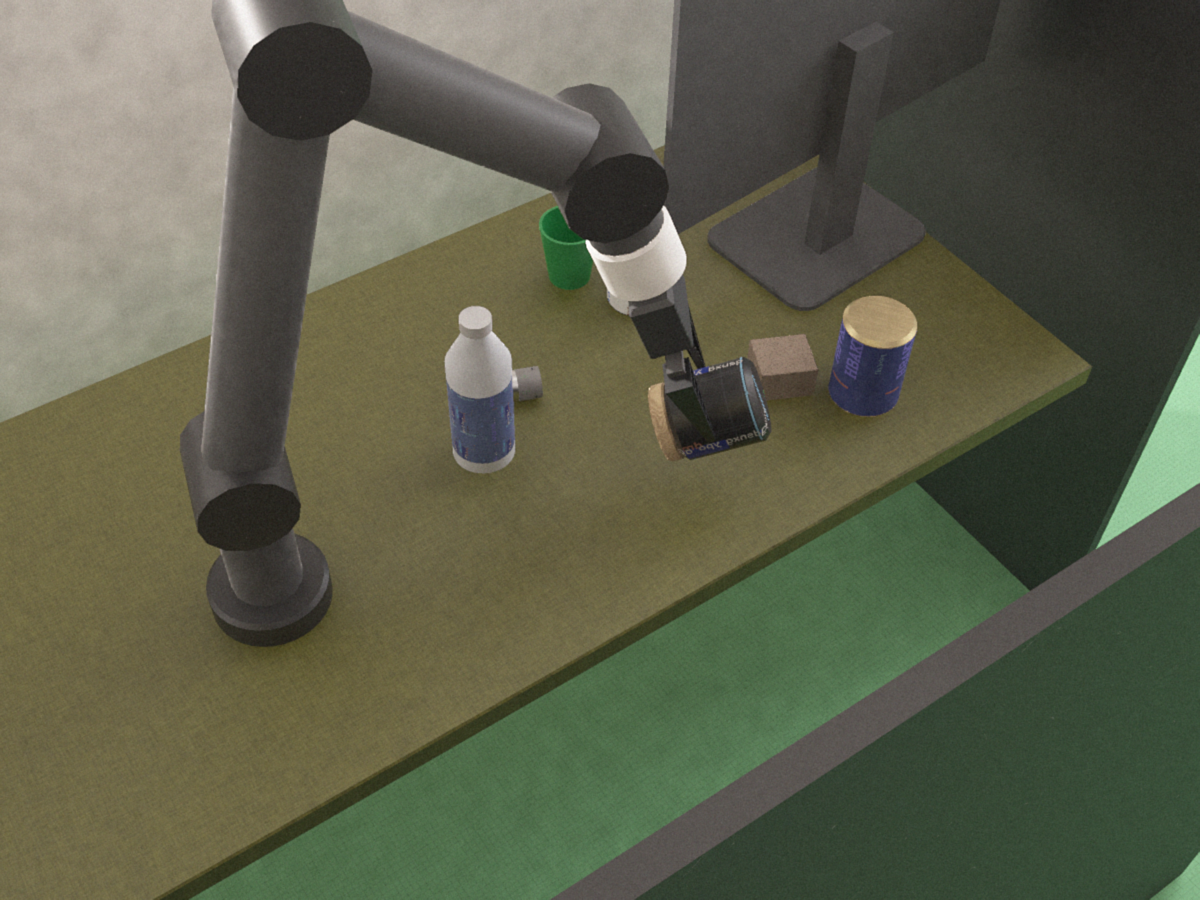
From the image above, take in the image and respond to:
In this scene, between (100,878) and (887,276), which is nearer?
(100,878)

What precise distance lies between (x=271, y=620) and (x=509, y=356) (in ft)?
1.071

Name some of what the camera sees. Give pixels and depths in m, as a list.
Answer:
- jar [724, 408]: 1.285 m
- monitor [796, 109]: 1.455 m

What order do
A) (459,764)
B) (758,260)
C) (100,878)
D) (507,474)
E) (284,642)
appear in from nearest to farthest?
(100,878) → (284,642) → (507,474) → (758,260) → (459,764)

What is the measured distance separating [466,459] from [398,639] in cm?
20.8

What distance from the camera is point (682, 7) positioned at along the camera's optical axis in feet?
4.057

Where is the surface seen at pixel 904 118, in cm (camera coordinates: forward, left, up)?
(186.8, -40.2, 43.8)

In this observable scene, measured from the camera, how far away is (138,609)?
130.2 centimetres

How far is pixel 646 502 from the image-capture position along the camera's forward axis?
1.395 m

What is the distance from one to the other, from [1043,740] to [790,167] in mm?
818

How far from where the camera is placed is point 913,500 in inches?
86.12

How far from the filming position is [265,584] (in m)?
1.242

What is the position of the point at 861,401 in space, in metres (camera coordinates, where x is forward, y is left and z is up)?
(1.453, -0.269, 0.050)

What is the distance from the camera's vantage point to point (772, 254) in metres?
1.620

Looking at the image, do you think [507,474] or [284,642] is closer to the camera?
[284,642]

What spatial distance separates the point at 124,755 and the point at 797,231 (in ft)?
3.049

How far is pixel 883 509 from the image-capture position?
2.175m

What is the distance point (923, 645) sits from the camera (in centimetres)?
201.6
